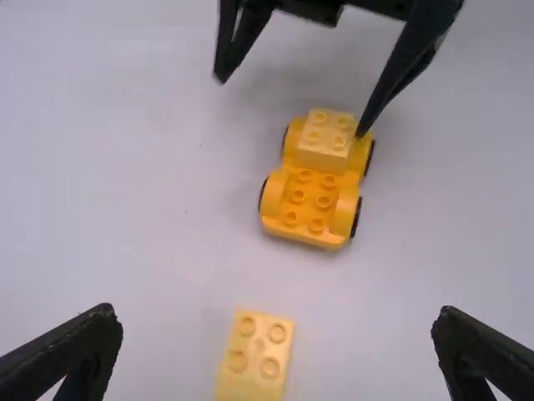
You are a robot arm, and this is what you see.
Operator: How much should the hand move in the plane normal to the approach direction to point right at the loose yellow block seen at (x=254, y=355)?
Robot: left 1 centimeter / down 6 centimeters
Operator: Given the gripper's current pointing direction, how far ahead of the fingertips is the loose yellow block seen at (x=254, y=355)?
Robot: 4 centimeters
